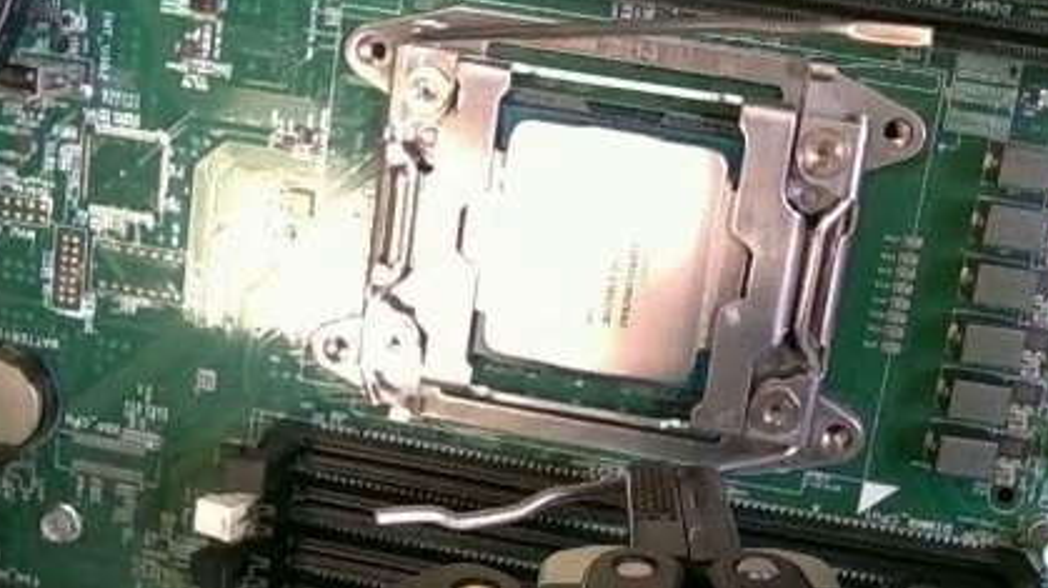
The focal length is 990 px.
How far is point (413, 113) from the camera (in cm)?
17.4
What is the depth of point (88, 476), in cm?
19.5
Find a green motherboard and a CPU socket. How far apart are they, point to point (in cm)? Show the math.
Green motherboard: at (146, 213), depth ~ 18.7 cm
CPU socket: at (614, 226), depth ~ 17.0 cm
Gap in the image plane ~ 8.9 cm
Depth gap = 18.7 - 17.0 = 1.7 cm
Total distance = sqrt(gap in the image plane**2 + depth gap**2) = sqrt(8.9**2 + 1.7**2) = 9.1 cm
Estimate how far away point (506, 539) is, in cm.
18.7
